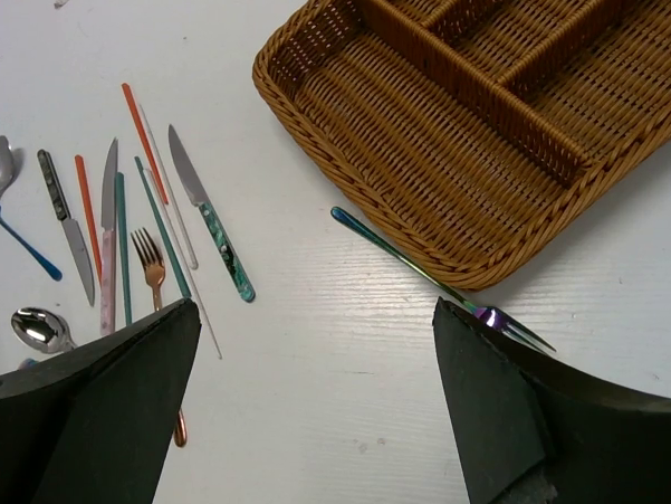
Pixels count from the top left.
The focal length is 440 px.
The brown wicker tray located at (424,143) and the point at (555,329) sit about 0.183 m from each other.
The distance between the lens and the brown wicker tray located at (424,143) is 0.381 m.
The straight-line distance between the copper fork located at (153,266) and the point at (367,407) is 0.258 m.
